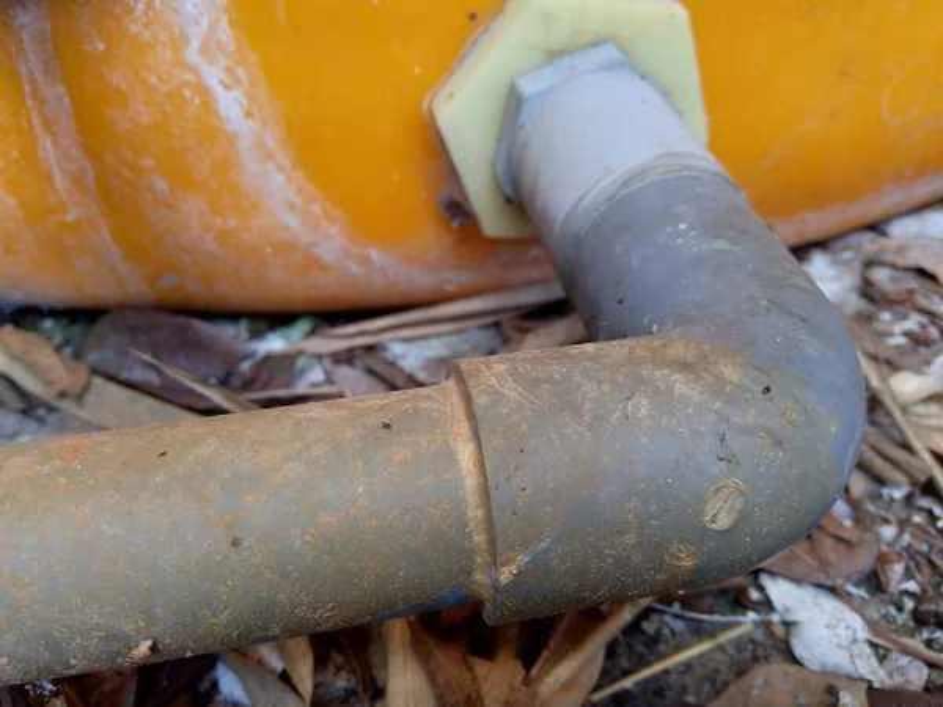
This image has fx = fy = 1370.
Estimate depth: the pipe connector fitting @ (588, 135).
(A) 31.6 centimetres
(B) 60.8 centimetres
A
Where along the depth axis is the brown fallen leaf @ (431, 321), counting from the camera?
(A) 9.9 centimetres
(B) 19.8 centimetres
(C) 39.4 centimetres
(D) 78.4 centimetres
C
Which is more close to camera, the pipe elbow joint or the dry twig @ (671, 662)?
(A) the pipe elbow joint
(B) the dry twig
A
